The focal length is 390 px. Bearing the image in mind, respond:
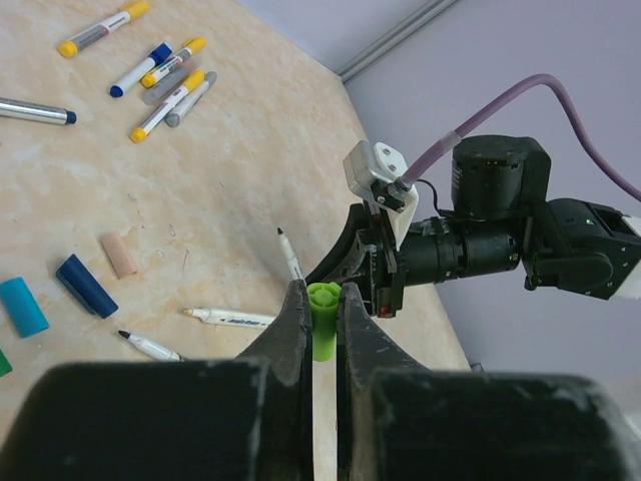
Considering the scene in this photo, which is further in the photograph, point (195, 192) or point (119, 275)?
point (195, 192)

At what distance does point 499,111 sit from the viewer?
78.7cm

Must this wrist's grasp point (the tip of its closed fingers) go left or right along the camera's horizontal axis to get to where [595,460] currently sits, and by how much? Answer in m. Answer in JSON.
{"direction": "right", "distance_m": 0.019}

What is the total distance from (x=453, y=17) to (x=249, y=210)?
70.4 centimetres

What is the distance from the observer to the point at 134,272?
0.258m

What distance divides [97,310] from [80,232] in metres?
0.054

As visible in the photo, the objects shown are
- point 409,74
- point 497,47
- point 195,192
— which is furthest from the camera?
point 409,74

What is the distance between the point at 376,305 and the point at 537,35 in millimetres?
704

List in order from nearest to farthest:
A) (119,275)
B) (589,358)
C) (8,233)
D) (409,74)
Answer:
(8,233)
(119,275)
(589,358)
(409,74)

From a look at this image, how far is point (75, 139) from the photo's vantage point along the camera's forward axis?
27.4cm

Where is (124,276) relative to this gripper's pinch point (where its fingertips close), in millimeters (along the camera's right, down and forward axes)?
(-133, 4, 106)

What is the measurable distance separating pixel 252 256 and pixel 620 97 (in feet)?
2.372

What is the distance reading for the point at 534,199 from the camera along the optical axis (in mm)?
316

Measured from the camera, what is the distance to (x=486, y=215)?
0.321 metres

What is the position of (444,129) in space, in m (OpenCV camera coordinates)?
(0.256, -0.240, 0.843)

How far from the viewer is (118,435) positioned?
0.101 feet

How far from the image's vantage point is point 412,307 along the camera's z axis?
0.659m

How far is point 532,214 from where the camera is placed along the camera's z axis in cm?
32.1

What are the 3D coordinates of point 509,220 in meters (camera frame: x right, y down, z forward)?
(0.156, -0.017, 0.331)

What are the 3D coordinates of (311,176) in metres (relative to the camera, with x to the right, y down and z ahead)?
(-0.020, -0.092, 0.559)

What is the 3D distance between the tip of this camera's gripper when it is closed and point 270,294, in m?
0.236

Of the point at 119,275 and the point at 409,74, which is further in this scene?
the point at 409,74

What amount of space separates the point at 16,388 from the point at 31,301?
0.043 metres

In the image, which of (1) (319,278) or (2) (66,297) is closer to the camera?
(2) (66,297)

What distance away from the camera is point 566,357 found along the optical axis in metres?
0.749

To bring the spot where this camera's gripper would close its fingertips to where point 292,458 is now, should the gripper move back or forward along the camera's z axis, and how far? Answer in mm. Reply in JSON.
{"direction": "back", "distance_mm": 92}

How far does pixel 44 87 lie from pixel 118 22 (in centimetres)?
11.8
